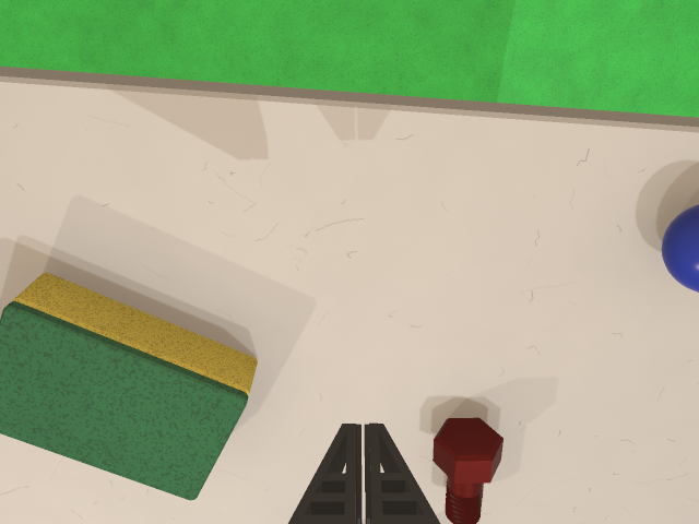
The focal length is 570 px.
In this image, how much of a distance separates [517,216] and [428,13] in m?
0.914

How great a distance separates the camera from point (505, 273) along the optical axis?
27.3 centimetres

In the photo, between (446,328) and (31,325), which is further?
(446,328)

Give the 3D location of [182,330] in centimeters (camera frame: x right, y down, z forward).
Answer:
(-8.2, 3.4, 28.4)

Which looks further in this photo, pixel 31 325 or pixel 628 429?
pixel 628 429

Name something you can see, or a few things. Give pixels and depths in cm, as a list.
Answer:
- sponge (117, 386): 26.1 cm
- bolt (466, 465): 28.4 cm

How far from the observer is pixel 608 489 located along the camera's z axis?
0.332 m

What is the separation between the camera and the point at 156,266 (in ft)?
0.898

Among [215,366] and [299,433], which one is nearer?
[215,366]

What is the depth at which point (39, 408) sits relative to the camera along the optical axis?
10.49 inches

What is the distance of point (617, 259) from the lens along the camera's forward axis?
0.885ft

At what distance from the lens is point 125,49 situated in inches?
42.98

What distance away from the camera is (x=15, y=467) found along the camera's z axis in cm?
32.9

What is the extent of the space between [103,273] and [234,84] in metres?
0.109

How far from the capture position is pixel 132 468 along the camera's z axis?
28.2 centimetres

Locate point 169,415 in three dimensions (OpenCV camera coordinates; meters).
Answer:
(-0.084, 0.071, 0.267)

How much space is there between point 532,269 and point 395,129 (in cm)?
9.4

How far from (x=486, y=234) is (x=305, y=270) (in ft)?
0.283
